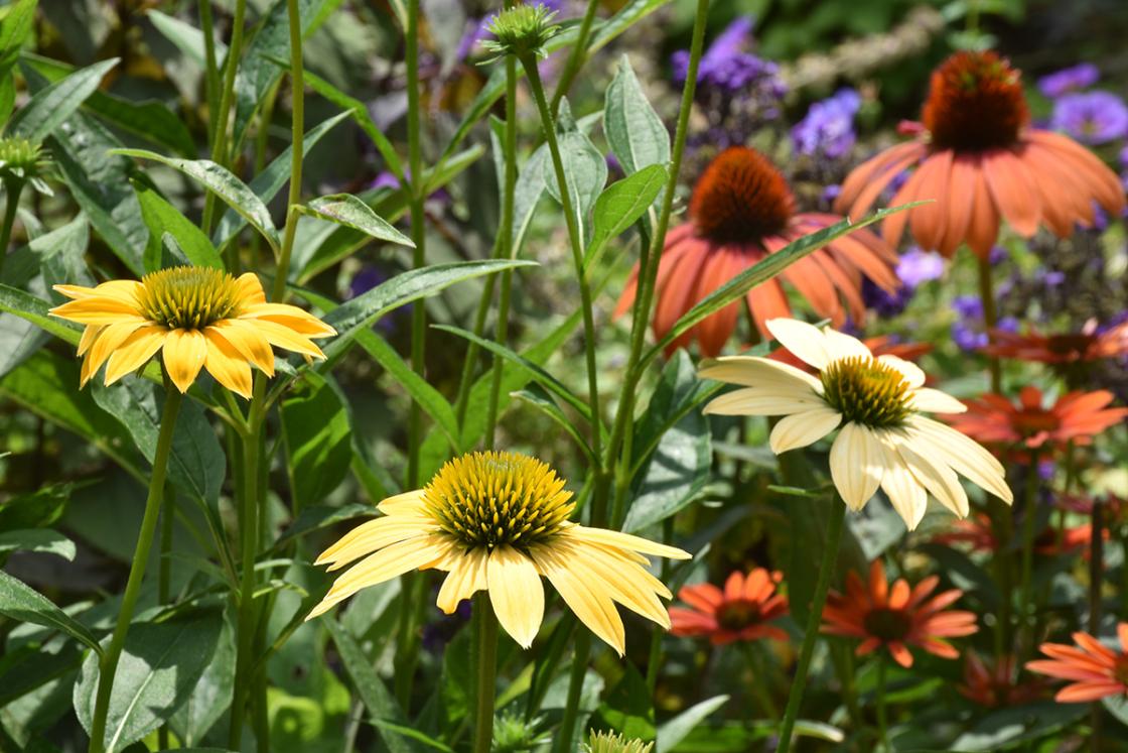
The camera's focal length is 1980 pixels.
distance from point (826, 390) to the yellow coneflower @ (504, 549) in inches? Roughly is fine.
Answer: Just about 5 inches.
Has the green stem @ (575, 245) got more than 30 inches of space between it and the camera? (Y/N)
Answer: N
The cream petal @ (757, 373) or the yellow coneflower @ (504, 549): which one is farther away from the camera?
Answer: It's the cream petal.
Is the orange daisy-like flower @ (744, 239) set back farther from the camera than the green leaf @ (766, 273)? (Y/N)
Answer: Y
Is the distance from the camera to the bright yellow disc florets @ (498, 499) smaller than the distance from the camera to point (815, 399)? (Y/N)
Answer: Y
Which one is closer up, point (1010, 172) or point (367, 558)?
Answer: Point (367, 558) is in front.
